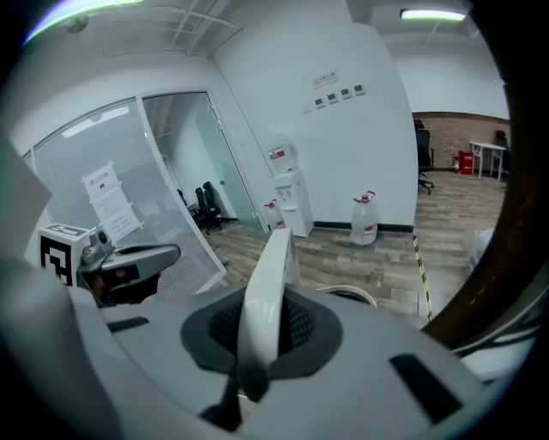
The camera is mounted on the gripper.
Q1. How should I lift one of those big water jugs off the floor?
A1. Bend your knees and grip its handle firmly.

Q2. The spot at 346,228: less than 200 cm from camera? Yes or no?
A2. yes

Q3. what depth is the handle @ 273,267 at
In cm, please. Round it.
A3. approx. 10 cm

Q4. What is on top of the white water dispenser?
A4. A large clear water bottle.

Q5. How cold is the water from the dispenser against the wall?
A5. Can't tell from the photo.

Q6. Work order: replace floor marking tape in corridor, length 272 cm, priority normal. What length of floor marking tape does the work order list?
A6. The work order lists 272 cm of floor marking tape.

